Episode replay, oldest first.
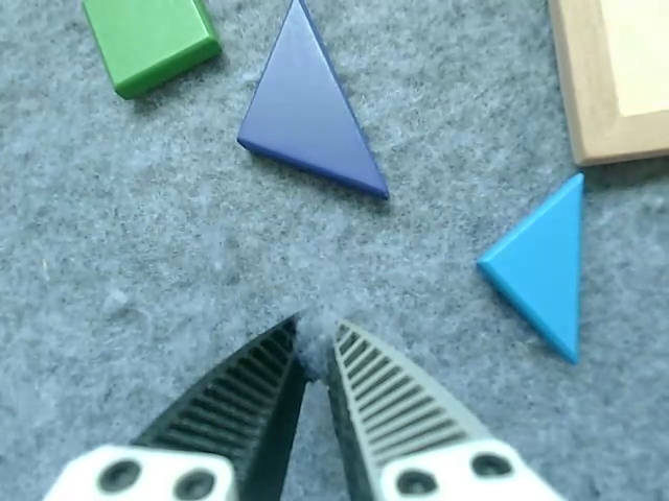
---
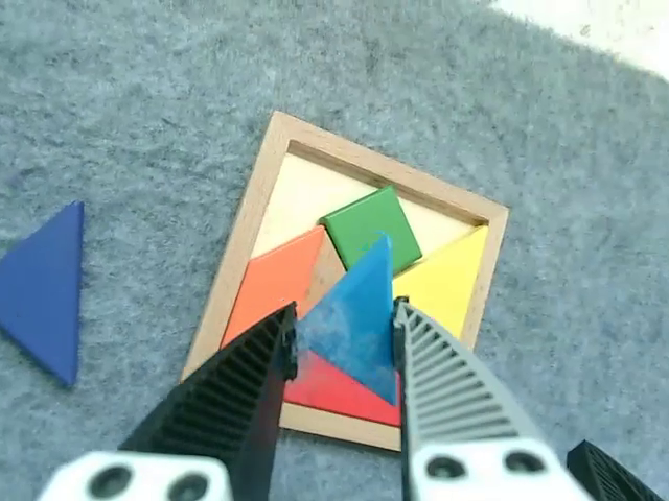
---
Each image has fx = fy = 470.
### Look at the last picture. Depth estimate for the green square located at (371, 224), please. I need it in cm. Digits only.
20.0

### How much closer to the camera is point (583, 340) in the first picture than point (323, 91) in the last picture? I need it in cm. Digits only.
8.5

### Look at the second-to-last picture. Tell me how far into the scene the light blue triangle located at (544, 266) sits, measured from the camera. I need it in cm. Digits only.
11.7

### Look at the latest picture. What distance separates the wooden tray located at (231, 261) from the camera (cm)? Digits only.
18.2

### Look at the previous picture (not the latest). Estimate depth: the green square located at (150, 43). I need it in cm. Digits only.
14.2

